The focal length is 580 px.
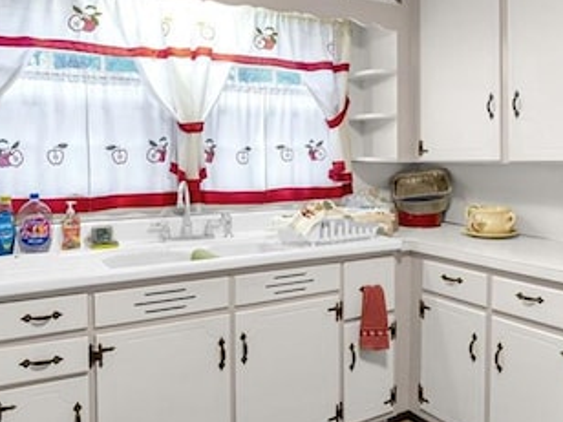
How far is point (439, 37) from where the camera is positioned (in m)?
2.99

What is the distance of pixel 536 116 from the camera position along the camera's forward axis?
2.50 m

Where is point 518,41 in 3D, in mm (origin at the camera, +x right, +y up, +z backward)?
(1094, 785, -2557)

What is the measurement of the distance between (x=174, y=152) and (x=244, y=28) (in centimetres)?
71

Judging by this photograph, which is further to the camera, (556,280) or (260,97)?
(260,97)

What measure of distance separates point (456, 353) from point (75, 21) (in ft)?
7.24

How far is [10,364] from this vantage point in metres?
1.99

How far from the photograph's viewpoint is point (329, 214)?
109 inches

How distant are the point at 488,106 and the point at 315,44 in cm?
98

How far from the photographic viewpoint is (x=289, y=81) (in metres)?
3.06

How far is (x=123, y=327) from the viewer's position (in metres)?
2.16

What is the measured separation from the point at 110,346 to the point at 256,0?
1.64m

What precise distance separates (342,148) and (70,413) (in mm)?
1846

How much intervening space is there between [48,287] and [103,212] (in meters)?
0.70

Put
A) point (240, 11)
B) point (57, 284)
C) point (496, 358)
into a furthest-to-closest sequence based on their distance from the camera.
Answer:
point (240, 11)
point (496, 358)
point (57, 284)

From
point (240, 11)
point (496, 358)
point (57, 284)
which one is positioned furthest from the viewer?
point (240, 11)

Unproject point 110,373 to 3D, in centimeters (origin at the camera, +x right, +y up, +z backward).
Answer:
(-59, -56, -215)

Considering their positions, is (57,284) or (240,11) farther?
(240,11)

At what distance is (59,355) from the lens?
206 centimetres

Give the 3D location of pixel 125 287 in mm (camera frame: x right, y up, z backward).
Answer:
(-549, -265, -2147)

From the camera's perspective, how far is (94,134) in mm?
2609

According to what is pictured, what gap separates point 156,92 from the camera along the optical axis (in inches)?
105

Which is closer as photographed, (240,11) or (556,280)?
(556,280)
